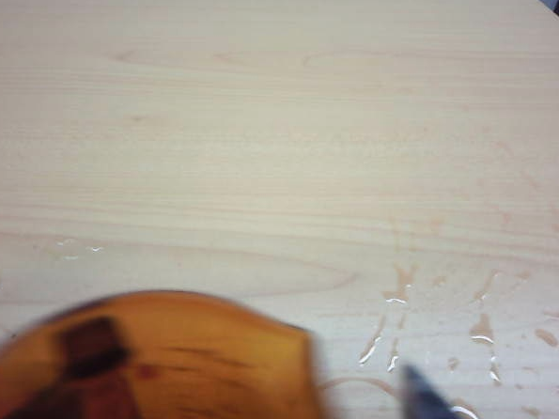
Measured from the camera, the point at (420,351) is 140 mm away.
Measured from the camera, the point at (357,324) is 147 mm away.
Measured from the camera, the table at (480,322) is 148 mm away.
